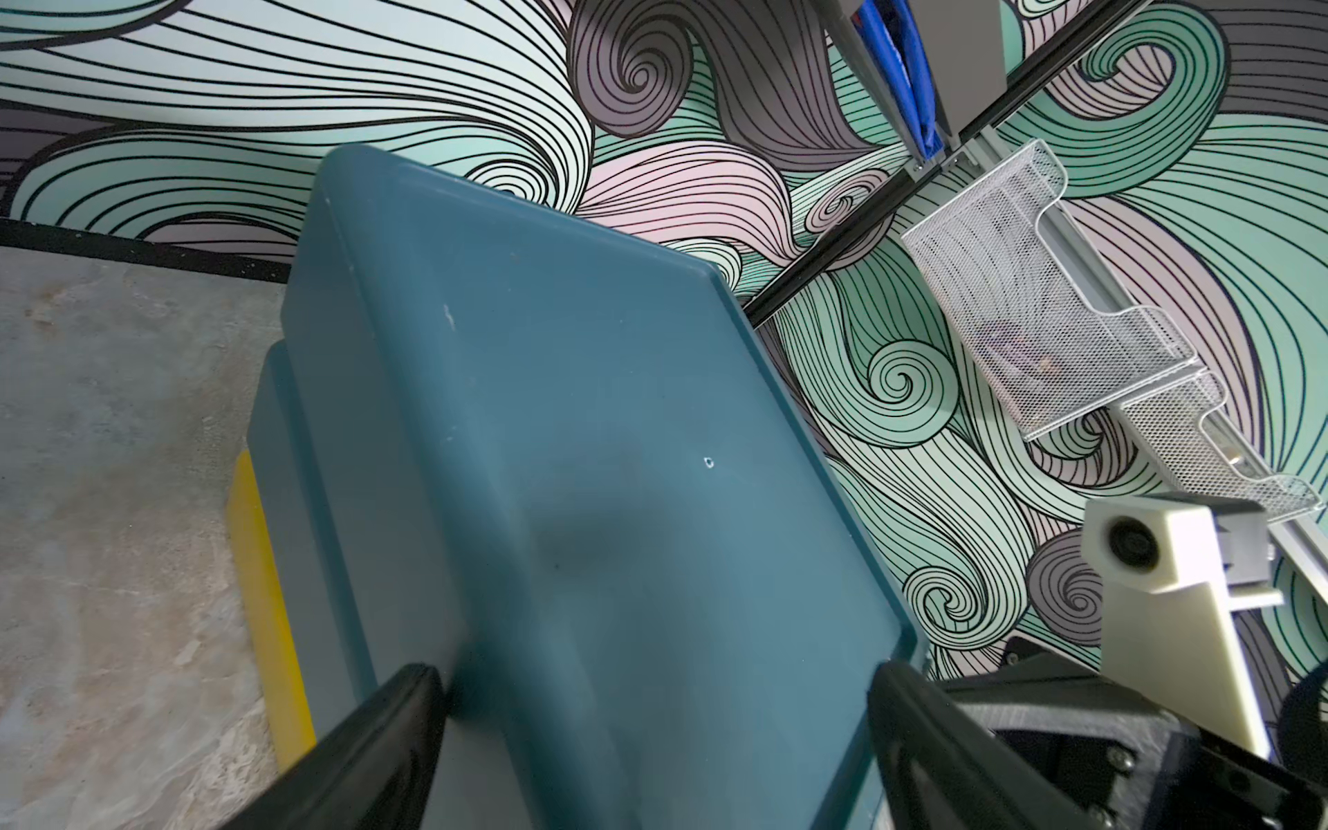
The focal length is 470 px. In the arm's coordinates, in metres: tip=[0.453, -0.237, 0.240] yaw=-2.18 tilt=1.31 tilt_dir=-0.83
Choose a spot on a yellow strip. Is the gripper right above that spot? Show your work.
Yellow strip: at (256, 566)
Where the gripper would land: (624, 694)
Offset right in the picture ≈ -0.085 m
Offset up in the picture ≈ 0.073 m
Picture right, in the arm's axes = (cos(yaw), sin(yaw)) = (cos(-2.18), sin(-2.18)) = (-0.572, -0.820)
Picture up, in the arm's axes = (-sin(yaw), cos(yaw)) = (0.820, -0.572)
Move = offset right × picture right + offset up × picture up = -0.085 × (-0.572, -0.820) + 0.073 × (0.820, -0.572) = (0.108, 0.028) m
New position = tip + move = (0.453, -0.237) + (0.108, 0.028) = (0.561, -0.209) m
Length of the move = √(0.108² + 0.028²) = 0.112 m
Lined up (within 0.02 m)? 0.112 ≥ 0.02, so no
